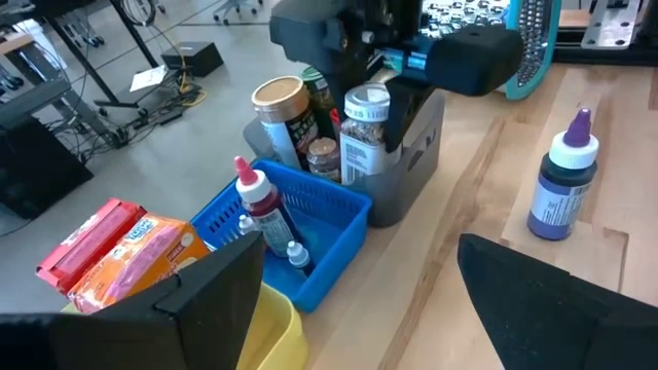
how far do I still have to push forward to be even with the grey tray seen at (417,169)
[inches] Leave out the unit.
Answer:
8.4
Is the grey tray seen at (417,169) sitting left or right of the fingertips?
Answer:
right
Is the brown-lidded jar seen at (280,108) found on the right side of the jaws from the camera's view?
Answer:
no
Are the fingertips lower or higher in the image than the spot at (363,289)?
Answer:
higher
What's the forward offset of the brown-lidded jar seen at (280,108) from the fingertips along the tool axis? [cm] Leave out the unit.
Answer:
24.9
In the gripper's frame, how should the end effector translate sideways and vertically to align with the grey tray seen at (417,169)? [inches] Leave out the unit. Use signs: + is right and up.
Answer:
2.8, -1.5
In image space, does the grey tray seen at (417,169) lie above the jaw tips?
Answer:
yes
